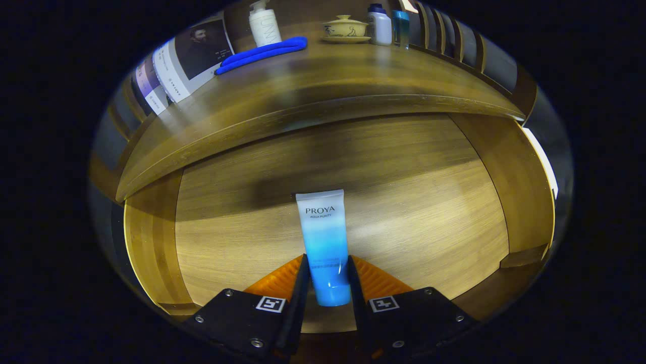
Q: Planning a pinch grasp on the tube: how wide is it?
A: I'd say 1.4 inches.
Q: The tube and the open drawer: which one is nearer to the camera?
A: Should be the tube.
